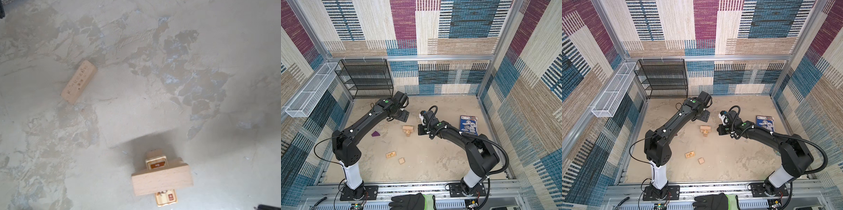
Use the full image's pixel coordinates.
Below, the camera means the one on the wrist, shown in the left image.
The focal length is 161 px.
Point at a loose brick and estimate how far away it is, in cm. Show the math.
Pixel: (78, 84)
Opposite edges: (66, 100), (91, 63)
Span in the image = √((91 − 66)² + (100 − 63)²) = 45 px
Physical span ≈ 7.5 cm
Depth = focal length × physical span / span in the image = 161 × 7.5 / 45 = 26.8 cm
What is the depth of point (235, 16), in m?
0.269
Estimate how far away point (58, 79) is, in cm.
30.1
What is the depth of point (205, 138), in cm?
25.9
